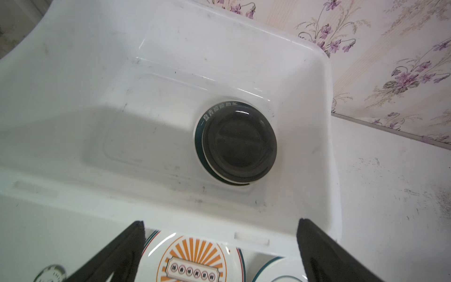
Input: Based on the image, should the gripper go right or left to steer clear of the black plate at [240, 144]?
Output: Left.
Input: Is the end effector's horizontal position to the left of the teal-rimmed plate at [214, 111]?
Output: Nope.
Input: Moving left or right — which one takes the gripper away from the bin at [305, 85]?
Output: Left.
Input: In the image, should the black plate at [240, 144] move up or down to reach the bin at [305, 85]?
Output: Up.
